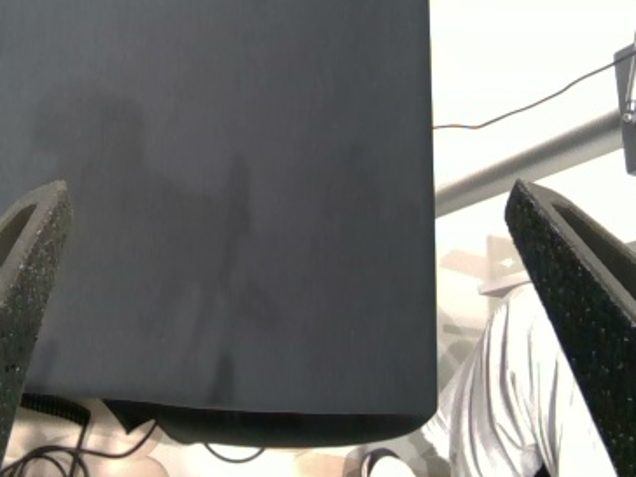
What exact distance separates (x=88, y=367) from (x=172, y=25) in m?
0.226

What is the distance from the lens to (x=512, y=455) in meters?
0.876

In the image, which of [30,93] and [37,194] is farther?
[30,93]

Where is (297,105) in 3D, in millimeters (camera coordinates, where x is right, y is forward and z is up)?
(-15, 397, 93)

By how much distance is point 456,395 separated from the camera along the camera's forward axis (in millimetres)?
962

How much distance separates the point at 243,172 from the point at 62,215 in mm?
260

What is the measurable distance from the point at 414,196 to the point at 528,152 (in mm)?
540

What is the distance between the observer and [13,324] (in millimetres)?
88

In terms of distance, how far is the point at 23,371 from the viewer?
0.093 meters

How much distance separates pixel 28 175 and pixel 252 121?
0.148 m

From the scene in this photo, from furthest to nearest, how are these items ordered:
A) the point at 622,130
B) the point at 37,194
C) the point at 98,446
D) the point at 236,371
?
1. the point at 98,446
2. the point at 622,130
3. the point at 236,371
4. the point at 37,194

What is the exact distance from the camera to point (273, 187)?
0.375 m

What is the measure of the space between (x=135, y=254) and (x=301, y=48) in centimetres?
19.4

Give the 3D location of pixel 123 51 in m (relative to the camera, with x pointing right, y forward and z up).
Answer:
(-0.124, 0.345, 0.120)

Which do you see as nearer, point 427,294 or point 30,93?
point 30,93

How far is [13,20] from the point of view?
0.316 m

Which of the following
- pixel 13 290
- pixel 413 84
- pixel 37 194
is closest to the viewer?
pixel 13 290

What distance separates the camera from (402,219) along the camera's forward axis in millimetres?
415

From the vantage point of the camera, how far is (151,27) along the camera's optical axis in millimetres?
357

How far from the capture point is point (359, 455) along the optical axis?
1.136 m

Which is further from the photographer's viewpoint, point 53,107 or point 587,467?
point 587,467

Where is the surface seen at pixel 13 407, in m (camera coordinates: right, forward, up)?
(-0.051, 0.089, -0.028)

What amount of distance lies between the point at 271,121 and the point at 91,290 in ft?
0.540
